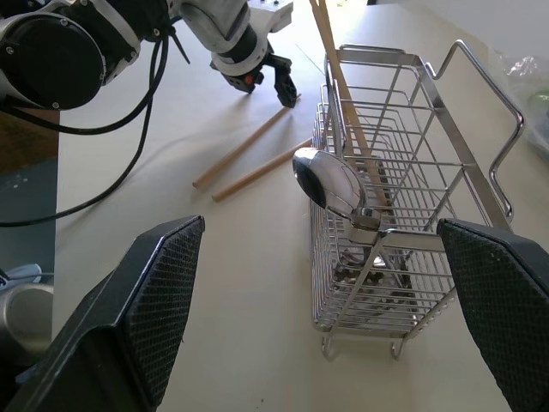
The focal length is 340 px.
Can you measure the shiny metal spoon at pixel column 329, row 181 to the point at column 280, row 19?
32.8 centimetres
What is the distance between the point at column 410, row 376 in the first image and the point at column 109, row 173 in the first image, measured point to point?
35.3 centimetres
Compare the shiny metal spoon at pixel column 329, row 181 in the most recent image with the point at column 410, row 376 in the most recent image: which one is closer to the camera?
The shiny metal spoon at pixel column 329, row 181 in the most recent image
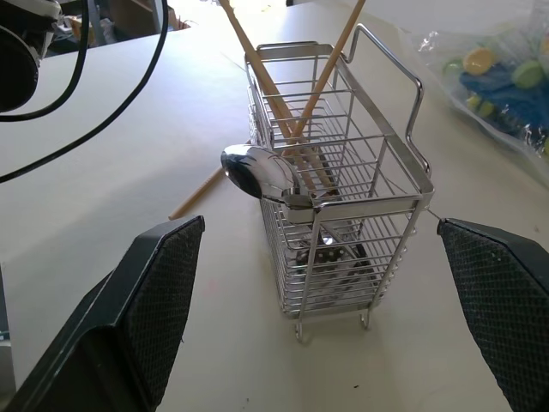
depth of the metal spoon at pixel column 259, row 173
17.2 centimetres
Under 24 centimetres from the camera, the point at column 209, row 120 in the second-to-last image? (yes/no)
No
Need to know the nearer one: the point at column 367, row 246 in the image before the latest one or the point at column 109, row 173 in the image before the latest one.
The point at column 367, row 246 in the image before the latest one
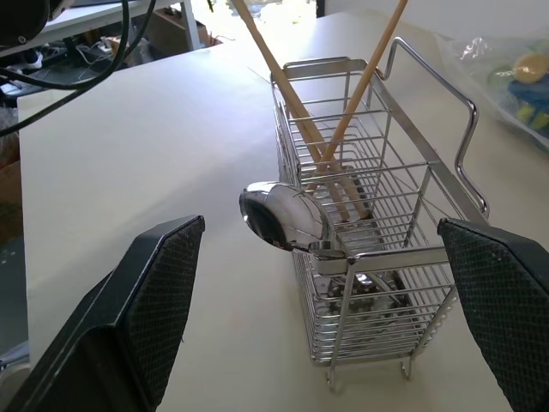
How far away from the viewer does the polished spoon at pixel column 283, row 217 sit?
15.2 centimetres
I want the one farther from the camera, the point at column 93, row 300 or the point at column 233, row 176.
The point at column 233, row 176
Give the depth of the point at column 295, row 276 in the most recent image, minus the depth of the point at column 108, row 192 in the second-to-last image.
-7.8 centimetres
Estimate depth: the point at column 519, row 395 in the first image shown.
6.7 centimetres
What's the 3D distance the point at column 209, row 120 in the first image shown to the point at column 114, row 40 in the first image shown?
20.3 centimetres
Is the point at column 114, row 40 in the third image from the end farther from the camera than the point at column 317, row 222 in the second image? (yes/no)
Yes
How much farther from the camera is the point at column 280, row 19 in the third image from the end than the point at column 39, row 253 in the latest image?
5.5 centimetres
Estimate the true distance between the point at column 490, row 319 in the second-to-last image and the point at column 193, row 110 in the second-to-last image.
48.6 centimetres
